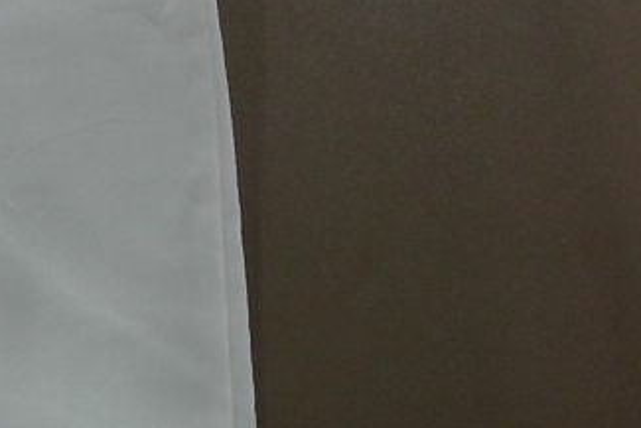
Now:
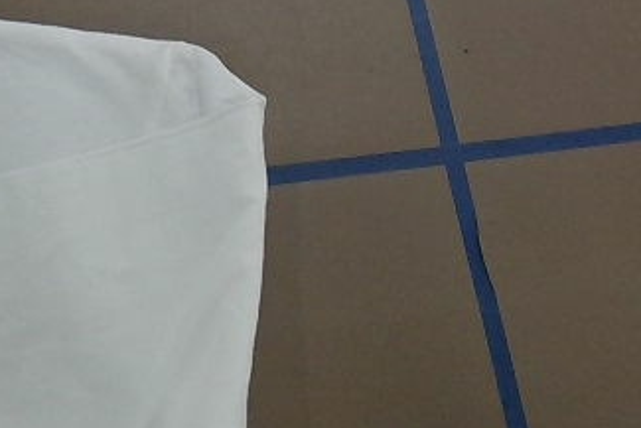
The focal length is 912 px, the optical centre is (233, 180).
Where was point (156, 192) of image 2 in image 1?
out of view
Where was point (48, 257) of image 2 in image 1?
out of view
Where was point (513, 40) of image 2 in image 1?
out of view
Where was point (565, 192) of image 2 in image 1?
out of view
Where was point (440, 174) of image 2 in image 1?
out of view
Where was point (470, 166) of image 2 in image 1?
out of view
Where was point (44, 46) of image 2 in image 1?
out of view
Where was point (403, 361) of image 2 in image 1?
out of view
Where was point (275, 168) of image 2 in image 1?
out of view
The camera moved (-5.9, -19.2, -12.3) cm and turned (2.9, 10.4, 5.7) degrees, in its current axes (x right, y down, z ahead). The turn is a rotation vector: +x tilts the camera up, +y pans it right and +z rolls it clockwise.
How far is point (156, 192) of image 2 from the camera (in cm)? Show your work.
In image 1: out of view, so can't triangulate
Depth by eye ≈ 45.0 cm
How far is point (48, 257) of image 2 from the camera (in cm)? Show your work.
In image 1: out of view, so can't triangulate
Depth by eye ≈ 43.5 cm
